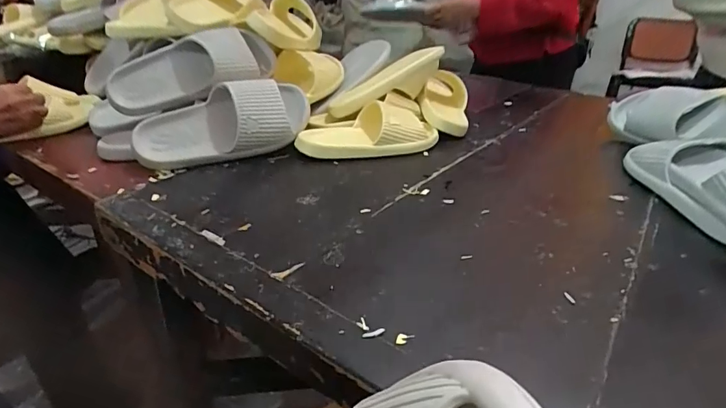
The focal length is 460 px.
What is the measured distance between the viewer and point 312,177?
683 millimetres

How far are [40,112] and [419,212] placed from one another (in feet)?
2.20

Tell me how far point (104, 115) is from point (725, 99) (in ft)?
3.31

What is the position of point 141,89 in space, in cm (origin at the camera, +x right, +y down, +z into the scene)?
(-36.3, -18.7, 75.0)

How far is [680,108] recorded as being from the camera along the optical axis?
74.0cm

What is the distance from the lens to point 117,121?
76.0 cm

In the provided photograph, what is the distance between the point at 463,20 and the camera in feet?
5.44

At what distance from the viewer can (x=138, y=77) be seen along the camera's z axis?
758 millimetres

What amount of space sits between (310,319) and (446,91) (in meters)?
0.73

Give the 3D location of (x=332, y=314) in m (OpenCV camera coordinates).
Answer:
(-0.027, 0.098, 0.405)

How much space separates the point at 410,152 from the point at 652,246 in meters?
0.39

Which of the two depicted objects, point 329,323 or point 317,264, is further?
point 317,264

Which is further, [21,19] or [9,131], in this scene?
[21,19]

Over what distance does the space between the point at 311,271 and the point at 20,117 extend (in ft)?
2.04

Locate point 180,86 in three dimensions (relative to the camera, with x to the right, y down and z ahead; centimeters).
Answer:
(-30.5, -19.7, 76.1)

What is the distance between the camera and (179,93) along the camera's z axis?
754 mm

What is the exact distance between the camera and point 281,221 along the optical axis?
551mm

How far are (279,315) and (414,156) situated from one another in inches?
16.34

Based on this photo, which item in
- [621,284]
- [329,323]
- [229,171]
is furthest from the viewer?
[229,171]

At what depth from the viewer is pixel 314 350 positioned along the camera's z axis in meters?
0.37

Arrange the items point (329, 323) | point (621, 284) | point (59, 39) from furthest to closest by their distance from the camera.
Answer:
1. point (59, 39)
2. point (621, 284)
3. point (329, 323)

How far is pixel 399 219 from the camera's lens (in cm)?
57.7

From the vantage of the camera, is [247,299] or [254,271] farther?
[254,271]
